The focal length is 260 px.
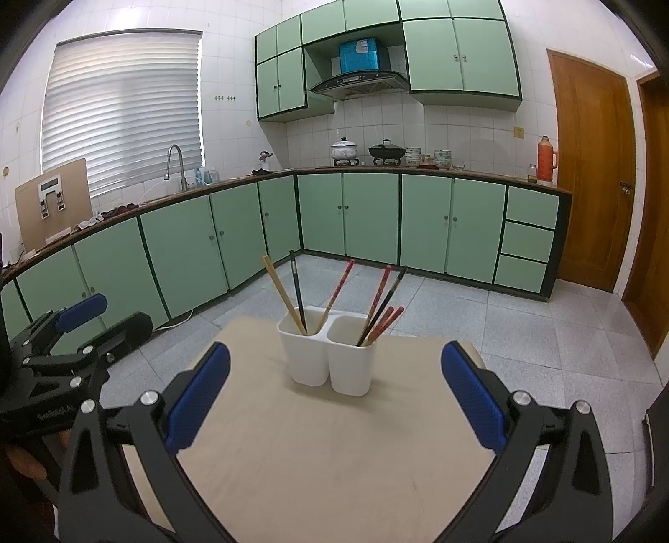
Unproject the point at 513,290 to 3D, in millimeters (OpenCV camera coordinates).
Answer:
(1243, 120, 1490)

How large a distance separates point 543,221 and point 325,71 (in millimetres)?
2274

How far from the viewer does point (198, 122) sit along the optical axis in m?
1.677

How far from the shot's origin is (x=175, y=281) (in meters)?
1.369

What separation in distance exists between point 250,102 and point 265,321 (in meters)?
2.427

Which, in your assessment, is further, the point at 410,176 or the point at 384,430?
the point at 410,176

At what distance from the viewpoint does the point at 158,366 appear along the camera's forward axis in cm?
107.8

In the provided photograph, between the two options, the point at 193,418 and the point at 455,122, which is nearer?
the point at 193,418

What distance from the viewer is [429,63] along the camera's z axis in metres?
1.217

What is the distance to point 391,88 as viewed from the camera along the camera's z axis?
5.669 ft

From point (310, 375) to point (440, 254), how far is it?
1.547 m

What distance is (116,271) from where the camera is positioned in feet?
3.373

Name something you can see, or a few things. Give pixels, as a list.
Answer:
- window blinds [126, 109]

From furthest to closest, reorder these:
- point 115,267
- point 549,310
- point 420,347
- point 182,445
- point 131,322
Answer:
point 549,310
point 115,267
point 420,347
point 131,322
point 182,445

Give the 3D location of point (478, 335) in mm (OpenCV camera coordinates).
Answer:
(769, 335, 1211)

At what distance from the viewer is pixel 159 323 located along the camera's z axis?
1.312m

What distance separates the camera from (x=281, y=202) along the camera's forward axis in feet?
6.695

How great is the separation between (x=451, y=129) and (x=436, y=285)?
1.297m
